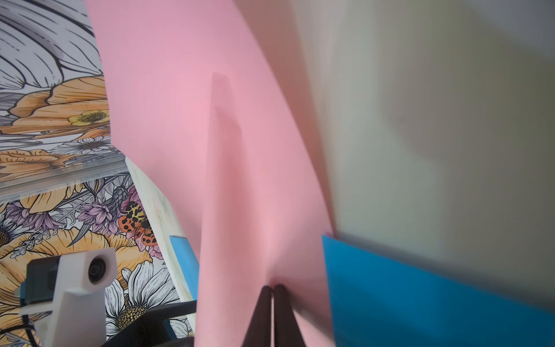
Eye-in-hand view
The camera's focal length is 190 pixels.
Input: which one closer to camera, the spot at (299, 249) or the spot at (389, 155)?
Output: The spot at (389, 155)
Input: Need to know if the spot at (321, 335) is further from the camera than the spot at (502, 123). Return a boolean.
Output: True
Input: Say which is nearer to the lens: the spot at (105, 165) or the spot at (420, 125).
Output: The spot at (420, 125)
